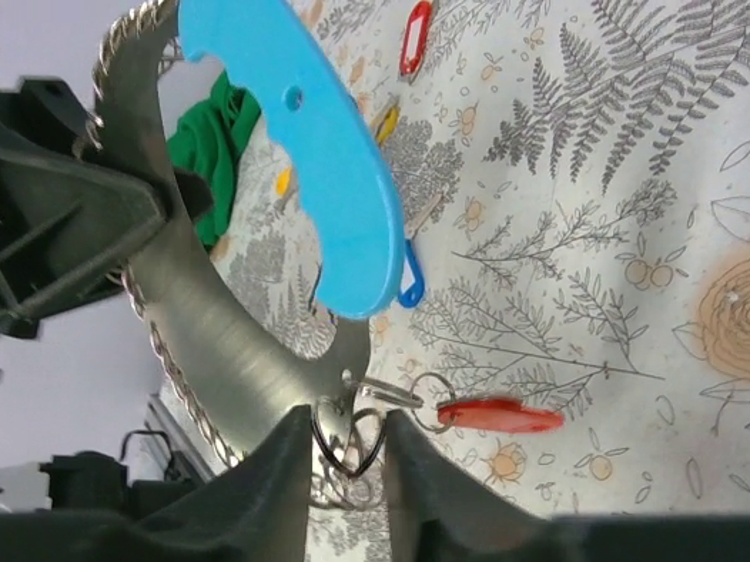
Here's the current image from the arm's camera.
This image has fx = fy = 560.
<question>Taking error as where the robot ended minus where it should be, in image x increasing rightward: if it should be at the blue handle at 258,39 but ended at the red-tagged key at 411,39, is the error negative or positive?</question>
<answer>positive</answer>
<question>Suppose one were moved onto the camera's line of sight to the other, both keeping their distances. Which of the red-tagged key at 411,39 or the blue handle at 258,39 would do the blocking?</question>
<answer>the blue handle</answer>
<question>If the picture were reflected across its vertical centre line, is the red-tagged key at 411,39 then to the right or left of the blue handle at 258,39?</question>
<answer>left</answer>
